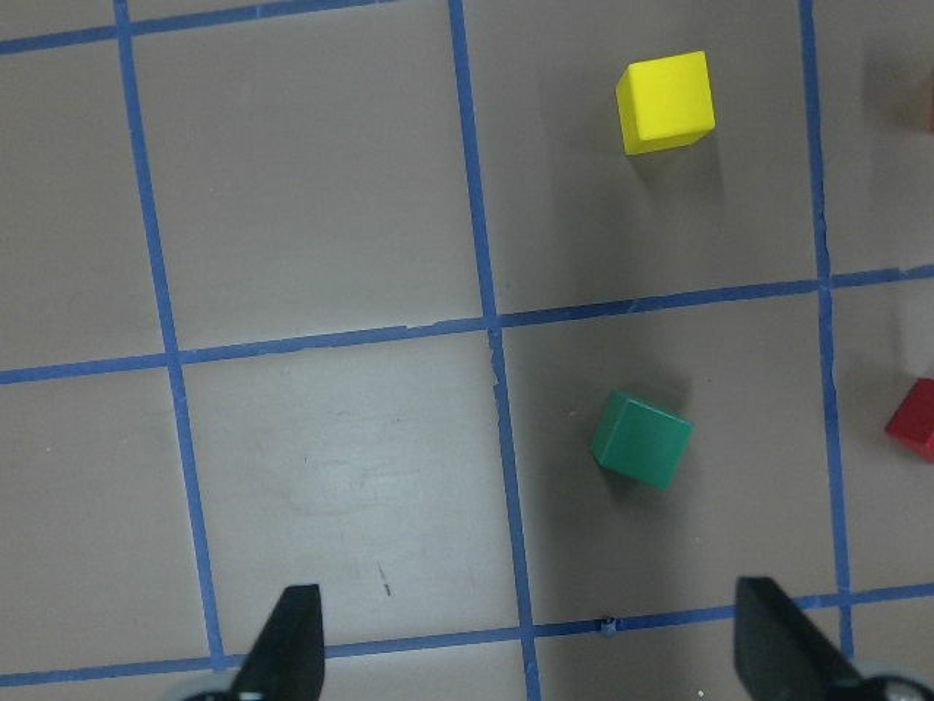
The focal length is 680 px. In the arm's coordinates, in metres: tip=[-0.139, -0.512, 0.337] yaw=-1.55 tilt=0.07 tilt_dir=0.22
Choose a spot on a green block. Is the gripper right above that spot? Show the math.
Green block: at (639, 441)
Going straight down, the gripper lands at: (498, 410)
Gap right in the picture: about 0.095 m
Gap up in the picture: about -0.017 m
Picture right, in the arm's axes = (cos(yaw), sin(yaw)) = (cos(-1.55), sin(-1.55)) = (0.021, -1.000)
Picture up, in the arm's axes = (-sin(yaw), cos(yaw)) = (1.000, 0.021)
Move = gap right * picture right + gap up * picture up = 0.095 * (0.021, -1.000) + (-0.017) * (1.000, 0.021) = (-0.015, -0.095) m
Goal = tip + move = (-0.139, -0.512) + (-0.015, -0.095) = (-0.154, -0.607) m
Length of the move = sqrt((-0.015)^2 + (-0.095)^2) = 0.096 m
Lined up (within 0.02 m)? 0.096 >= 0.02, so no
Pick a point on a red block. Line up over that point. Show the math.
Red block: at (909, 427)
Going straight down, the gripper lands at: (498, 410)
Gap right in the picture: about 0.292 m
Gap up in the picture: about -0.016 m
Picture right, in the arm's axes = (cos(yaw), sin(yaw)) = (cos(-1.55), sin(-1.55)) = (0.021, -1.000)
Picture up, in the arm's axes = (-sin(yaw), cos(yaw)) = (1.000, 0.021)
Move = gap right * picture right + gap up * picture up = 0.292 * (0.021, -1.000) + (-0.016) * (1.000, 0.021) = (-0.010, -0.292) m
Goal = tip + move = (-0.139, -0.512) + (-0.010, -0.292) = (-0.149, -0.804) m
Length of the move = sqrt((-0.010)^2 + (-0.292)^2) = 0.292 m
Lined up already (within 0.02 m)? 0.292 >= 0.02, so no
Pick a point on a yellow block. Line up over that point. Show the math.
Yellow block: at (663, 94)
Going straight down, the gripper lands at: (498, 410)
Gap right in the picture: about 0.110 m
Gap up in the picture: about 0.211 m
Picture right, in the arm's axes = (cos(yaw), sin(yaw)) = (cos(-1.55), sin(-1.55)) = (0.021, -1.000)
Picture up, in the arm's axes = (-sin(yaw), cos(yaw)) = (1.000, 0.021)
Move = gap right * picture right + gap up * picture up = 0.110 * (0.021, -1.000) + 0.211 * (1.000, 0.021) = (0.213, -0.106) m
Goal = tip + move = (-0.139, -0.512) + (0.213, -0.106) = (0.074, -0.618) m
Length of the move = sqrt(0.213^2 + (-0.106)^2) = 0.238 m
Lined up already (within 0.02 m)? 0.238 >= 0.02, so no
